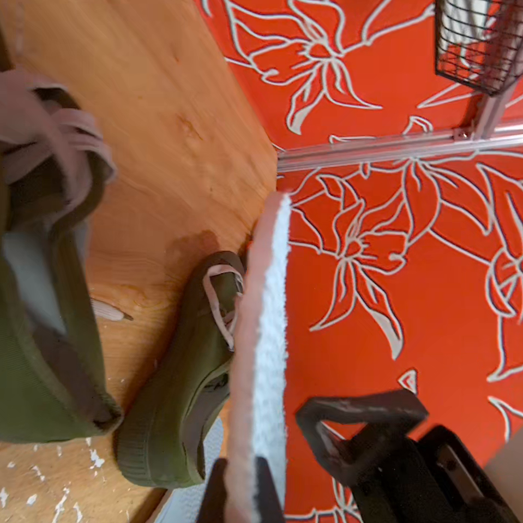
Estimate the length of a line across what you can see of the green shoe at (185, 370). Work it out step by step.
Physical size ≈ 23.4 cm
Edges: (151, 485), (220, 252)
Apparent size = √((220 − 151)² + (485 − 252)²) = 243 px
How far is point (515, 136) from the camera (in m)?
0.688
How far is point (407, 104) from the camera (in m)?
0.669
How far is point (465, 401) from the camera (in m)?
0.649
